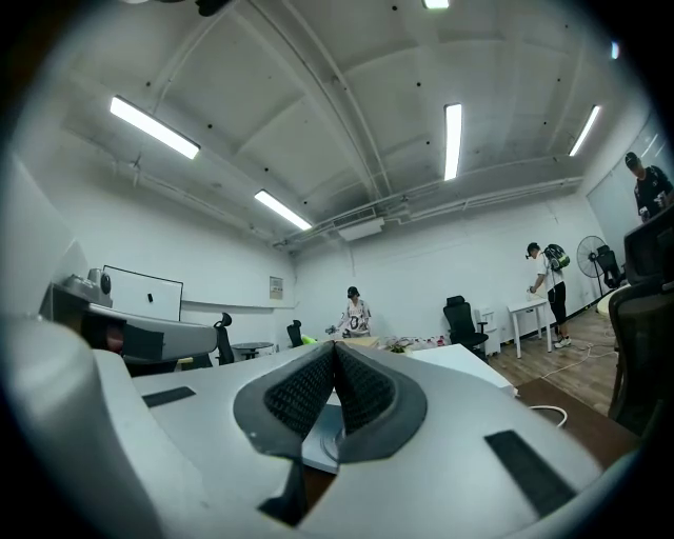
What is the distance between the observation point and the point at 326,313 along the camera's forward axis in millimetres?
3934

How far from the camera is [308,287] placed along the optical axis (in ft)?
14.362

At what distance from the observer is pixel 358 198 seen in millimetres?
3411

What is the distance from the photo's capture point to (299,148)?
83.46 inches

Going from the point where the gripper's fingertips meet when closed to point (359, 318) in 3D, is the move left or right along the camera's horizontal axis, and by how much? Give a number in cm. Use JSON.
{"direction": "right", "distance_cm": 40.2}

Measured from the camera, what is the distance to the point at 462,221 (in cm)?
288.5

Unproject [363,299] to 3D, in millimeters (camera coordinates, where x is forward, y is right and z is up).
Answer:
(3604, 610, -735)

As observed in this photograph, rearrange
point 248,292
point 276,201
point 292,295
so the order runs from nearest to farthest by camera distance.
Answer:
point 276,201 < point 248,292 < point 292,295

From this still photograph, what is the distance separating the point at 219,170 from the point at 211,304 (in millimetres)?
2365

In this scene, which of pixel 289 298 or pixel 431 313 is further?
pixel 289 298

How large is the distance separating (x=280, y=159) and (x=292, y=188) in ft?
2.257

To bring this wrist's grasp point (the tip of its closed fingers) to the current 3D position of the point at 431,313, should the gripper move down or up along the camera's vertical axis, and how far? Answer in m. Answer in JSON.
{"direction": "down", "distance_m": 0.856}

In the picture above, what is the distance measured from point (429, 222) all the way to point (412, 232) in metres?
0.447

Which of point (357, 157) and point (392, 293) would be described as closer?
point (357, 157)

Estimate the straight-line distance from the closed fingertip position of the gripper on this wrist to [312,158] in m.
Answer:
2.920

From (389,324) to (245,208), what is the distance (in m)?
3.903

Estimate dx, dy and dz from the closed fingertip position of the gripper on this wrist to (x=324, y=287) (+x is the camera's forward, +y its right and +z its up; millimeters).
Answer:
(4033, -321, -479)

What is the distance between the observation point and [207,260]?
2.534 metres

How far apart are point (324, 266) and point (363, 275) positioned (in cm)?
113.9

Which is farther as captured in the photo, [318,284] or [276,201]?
[318,284]

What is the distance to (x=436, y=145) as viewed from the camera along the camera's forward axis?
2.207 m

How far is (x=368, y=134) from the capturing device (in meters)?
1.907

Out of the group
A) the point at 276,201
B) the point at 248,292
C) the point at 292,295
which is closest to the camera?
the point at 276,201

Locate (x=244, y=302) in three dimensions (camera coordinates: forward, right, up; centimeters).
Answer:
(308.1, -197.1, -74.7)

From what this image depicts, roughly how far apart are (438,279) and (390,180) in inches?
90.26

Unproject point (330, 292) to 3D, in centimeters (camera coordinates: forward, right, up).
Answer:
(403.9, -18.5, -62.7)

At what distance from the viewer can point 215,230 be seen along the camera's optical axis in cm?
275.6
